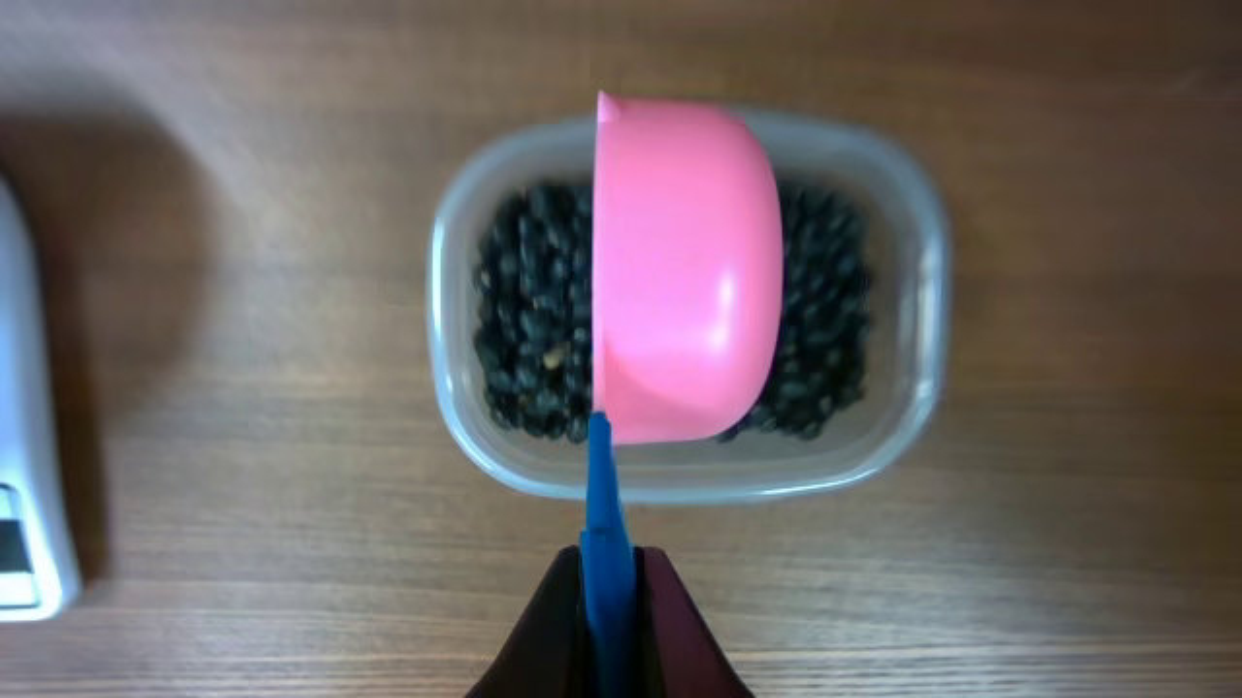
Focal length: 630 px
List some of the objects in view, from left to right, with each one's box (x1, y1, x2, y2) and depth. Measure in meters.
clear plastic container: [427, 109, 949, 504]; 0.203 m
black bean: [487, 368, 516, 396]; 0.212 m
black bean: [497, 248, 520, 283]; 0.208 m
black bean: [514, 359, 541, 392]; 0.214 m
black bean: [520, 310, 553, 341]; 0.210 m
black bean: [528, 186, 559, 221]; 0.207 m
black bean: [547, 223, 574, 252]; 0.209 m
black bean: [567, 415, 588, 444]; 0.218 m
black bean: [572, 184, 594, 217]; 0.212 m
black bean: [572, 246, 592, 283]; 0.209 m

